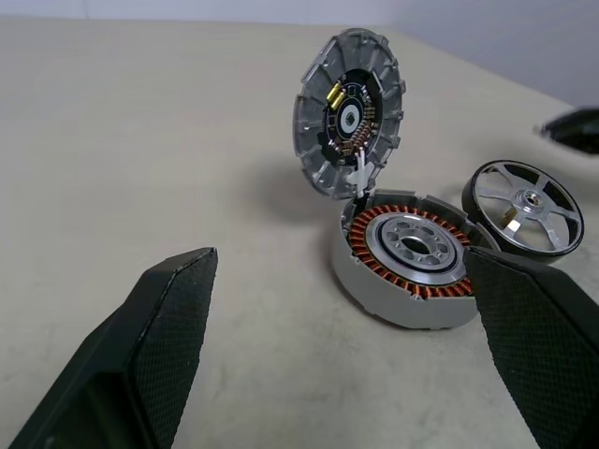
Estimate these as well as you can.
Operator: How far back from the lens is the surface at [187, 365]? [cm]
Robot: 7.8 centimeters
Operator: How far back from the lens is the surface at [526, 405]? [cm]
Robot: 7.2 centimeters
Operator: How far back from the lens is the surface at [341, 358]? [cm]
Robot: 12.9 centimeters
